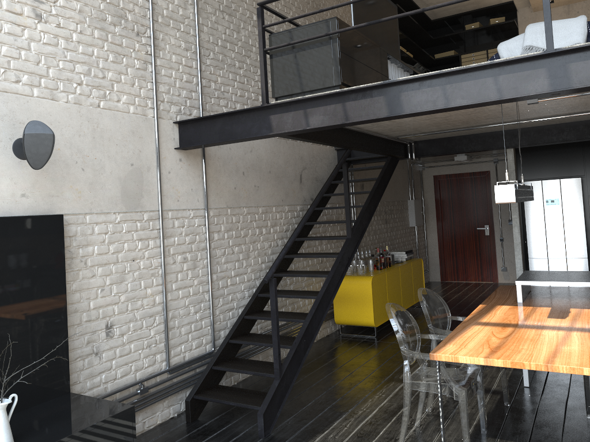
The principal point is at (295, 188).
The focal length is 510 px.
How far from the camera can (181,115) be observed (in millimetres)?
4584

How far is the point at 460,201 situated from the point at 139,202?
7.89 metres

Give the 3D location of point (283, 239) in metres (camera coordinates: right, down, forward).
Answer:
(-0.14, 0.60, 5.91)

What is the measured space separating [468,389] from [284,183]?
3307mm

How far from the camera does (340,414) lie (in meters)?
4.09

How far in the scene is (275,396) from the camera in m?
3.93

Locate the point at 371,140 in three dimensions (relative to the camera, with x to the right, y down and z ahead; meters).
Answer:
(0.85, -0.53, 5.70)

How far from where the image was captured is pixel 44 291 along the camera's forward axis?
10.6 ft

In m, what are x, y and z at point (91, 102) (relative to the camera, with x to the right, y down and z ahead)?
(-1.50, -0.63, 3.77)

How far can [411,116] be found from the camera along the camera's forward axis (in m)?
3.51

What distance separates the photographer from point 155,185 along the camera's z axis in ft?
13.9

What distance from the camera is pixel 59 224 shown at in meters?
3.37

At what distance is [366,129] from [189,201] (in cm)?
207

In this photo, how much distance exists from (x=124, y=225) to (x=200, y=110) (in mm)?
1385

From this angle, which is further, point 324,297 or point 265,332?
point 265,332

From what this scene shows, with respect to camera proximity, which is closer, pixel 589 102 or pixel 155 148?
pixel 155 148

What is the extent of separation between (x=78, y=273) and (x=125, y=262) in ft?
1.39

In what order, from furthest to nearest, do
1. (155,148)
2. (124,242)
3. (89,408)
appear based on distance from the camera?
1. (155,148)
2. (124,242)
3. (89,408)

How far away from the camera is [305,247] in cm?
633

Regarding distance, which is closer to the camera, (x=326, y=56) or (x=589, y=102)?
(x=326, y=56)

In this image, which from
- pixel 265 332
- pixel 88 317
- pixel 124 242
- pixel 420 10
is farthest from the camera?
pixel 265 332

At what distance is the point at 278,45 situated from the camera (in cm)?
396

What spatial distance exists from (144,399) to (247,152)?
8.44ft
